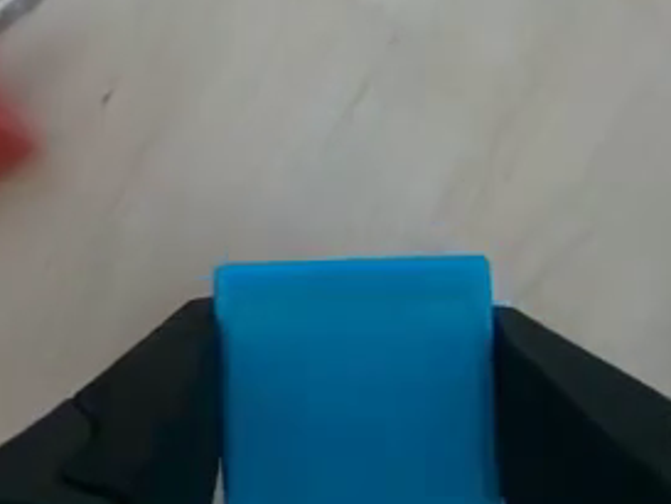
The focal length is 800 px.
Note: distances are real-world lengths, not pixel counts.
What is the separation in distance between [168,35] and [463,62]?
5.2 cm

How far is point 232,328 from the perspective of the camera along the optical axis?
0.098 metres

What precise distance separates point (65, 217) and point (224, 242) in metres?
0.027

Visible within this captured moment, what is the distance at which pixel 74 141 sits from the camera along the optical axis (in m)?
0.132

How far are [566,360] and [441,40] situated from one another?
6.9 centimetres

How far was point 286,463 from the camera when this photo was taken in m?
0.098

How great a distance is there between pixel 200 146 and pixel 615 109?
0.073m

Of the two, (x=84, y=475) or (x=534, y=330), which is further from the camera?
(x=534, y=330)

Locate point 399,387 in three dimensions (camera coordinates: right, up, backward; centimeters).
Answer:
(0.8, -1.6, -9.9)

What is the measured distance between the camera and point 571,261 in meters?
0.140

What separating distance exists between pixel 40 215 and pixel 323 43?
0.186ft

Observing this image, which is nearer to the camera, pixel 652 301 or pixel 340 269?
pixel 340 269

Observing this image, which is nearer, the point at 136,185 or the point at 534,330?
the point at 534,330

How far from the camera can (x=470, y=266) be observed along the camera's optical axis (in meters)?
0.101

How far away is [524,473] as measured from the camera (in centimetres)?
9.2

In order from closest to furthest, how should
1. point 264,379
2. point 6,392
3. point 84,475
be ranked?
1. point 84,475
2. point 264,379
3. point 6,392

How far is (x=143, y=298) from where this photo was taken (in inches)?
5.22

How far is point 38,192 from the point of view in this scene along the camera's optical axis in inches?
5.16

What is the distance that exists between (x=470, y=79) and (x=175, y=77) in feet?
0.168

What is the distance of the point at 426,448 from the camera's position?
0.326 ft

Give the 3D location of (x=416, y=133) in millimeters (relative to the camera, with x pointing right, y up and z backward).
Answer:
(14, 21, -138)

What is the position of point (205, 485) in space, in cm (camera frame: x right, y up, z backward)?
(-1.5, -2.6, -9.1)

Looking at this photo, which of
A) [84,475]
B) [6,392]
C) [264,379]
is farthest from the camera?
[6,392]
